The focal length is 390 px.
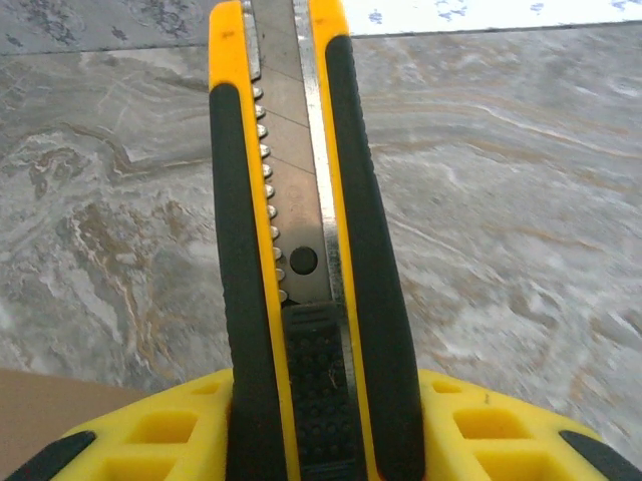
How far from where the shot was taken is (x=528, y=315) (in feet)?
0.69

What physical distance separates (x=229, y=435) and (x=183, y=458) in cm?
1.4

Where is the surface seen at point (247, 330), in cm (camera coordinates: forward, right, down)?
(7.3, -1.4, 1.7)

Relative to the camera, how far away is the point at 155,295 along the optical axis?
25.5 centimetres

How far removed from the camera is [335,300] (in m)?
0.08

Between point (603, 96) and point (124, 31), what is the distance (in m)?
0.39

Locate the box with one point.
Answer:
(50,411)

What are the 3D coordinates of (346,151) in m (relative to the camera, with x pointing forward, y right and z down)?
(0.076, 0.005, -0.017)

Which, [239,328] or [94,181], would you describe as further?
[94,181]

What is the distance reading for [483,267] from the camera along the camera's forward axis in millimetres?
227

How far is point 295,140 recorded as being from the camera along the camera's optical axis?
0.08m

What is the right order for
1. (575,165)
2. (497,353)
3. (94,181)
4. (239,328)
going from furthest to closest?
(94,181)
(575,165)
(497,353)
(239,328)

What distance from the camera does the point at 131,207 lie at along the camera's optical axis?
0.29 metres

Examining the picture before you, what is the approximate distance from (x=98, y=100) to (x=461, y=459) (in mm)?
391

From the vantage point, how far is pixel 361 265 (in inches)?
2.92

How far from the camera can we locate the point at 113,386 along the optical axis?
0.23 meters

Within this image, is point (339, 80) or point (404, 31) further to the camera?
point (404, 31)

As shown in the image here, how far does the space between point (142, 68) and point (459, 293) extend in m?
0.33
